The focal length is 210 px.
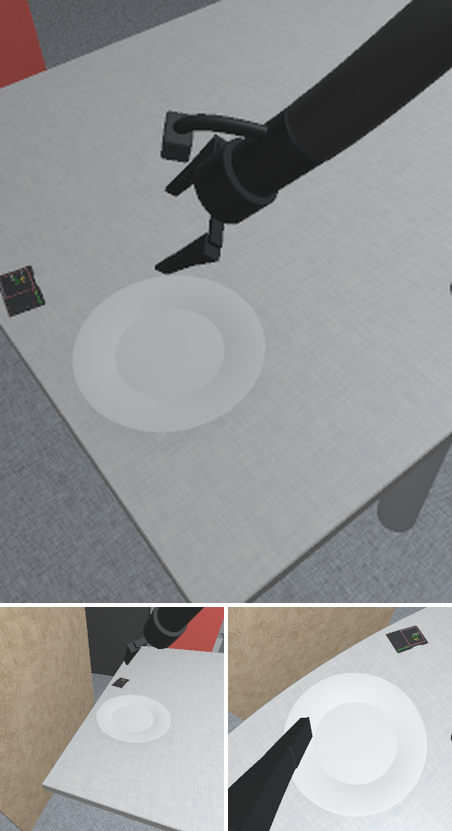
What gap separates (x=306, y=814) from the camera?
0.331 m

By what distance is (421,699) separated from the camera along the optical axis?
384 mm

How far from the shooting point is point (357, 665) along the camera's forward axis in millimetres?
398

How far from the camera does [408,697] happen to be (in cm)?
36.9

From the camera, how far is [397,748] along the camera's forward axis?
0.356m

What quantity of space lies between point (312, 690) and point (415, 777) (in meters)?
0.238

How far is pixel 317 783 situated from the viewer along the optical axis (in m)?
0.334

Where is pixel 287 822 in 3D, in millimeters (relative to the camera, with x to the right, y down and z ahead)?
(-96, 177, 327)

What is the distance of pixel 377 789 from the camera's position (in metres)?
0.335

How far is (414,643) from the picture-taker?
41.5 centimetres

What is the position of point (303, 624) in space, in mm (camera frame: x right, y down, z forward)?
(-158, -376, 779)

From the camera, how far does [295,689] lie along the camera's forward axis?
1.259ft

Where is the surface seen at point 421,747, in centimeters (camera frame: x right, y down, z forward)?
(14.3, 5.1, 34.8)
